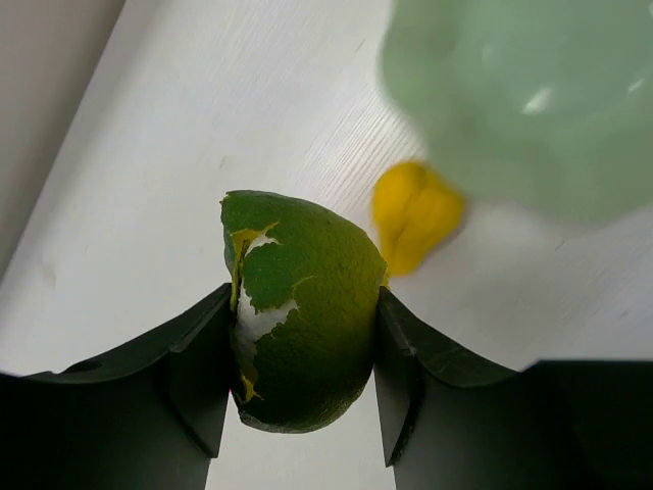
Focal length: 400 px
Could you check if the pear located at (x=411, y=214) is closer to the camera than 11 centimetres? no
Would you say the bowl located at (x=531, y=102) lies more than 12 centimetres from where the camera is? yes
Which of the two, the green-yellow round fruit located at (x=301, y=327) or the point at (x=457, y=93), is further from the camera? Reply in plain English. The point at (x=457, y=93).
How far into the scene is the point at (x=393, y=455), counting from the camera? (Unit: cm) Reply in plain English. It's roughly 10.0 centimetres from the lens.
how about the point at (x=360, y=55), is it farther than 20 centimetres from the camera yes
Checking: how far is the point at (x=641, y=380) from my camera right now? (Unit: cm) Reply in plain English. Its depth is about 3.3 centimetres.
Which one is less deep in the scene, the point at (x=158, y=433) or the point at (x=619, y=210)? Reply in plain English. The point at (x=158, y=433), it seems.
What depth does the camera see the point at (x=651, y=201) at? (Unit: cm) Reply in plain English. It's about 26.4 centimetres away.
